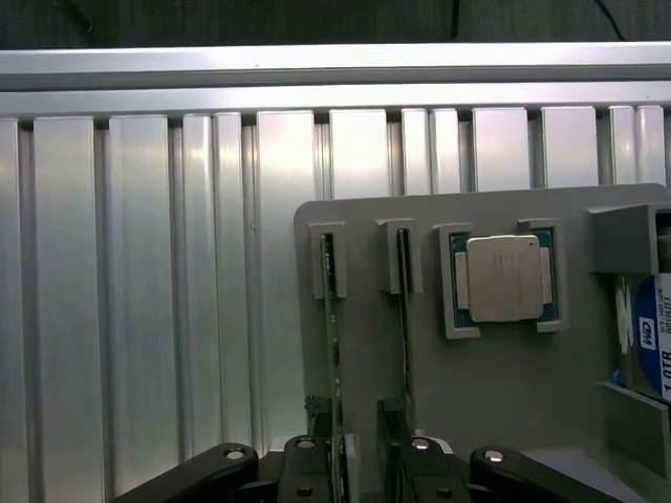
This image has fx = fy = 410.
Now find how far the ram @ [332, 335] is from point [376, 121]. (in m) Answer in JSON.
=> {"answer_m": 0.12}
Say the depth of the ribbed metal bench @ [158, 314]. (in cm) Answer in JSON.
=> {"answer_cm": 22}
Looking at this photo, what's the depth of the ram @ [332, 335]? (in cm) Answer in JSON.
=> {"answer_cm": 20}
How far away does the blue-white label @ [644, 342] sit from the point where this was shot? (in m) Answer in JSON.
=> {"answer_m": 0.20}
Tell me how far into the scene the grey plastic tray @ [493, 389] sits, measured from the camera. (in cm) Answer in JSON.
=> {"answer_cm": 22}
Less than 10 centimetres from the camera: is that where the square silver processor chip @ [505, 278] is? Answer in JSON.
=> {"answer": false}
